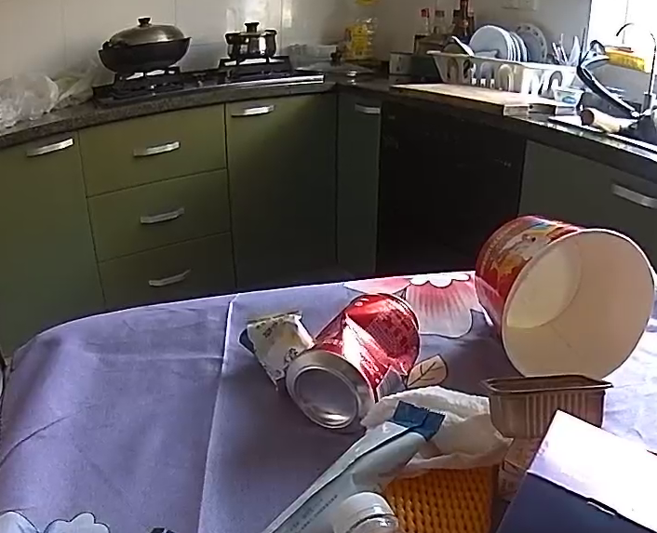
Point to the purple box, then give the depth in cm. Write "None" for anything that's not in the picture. column 589, row 513, 21.6 cm
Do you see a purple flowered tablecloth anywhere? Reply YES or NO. YES.
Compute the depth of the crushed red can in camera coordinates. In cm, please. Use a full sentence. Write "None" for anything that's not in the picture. Seen from the camera, the crushed red can lies at a depth of 36.4 cm.
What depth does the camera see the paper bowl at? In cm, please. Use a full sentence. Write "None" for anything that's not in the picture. The camera's distance to the paper bowl comes out to 42.2 cm.
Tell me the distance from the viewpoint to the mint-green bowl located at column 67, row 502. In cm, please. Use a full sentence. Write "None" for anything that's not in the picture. None
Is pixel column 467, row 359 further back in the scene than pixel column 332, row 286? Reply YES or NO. NO.
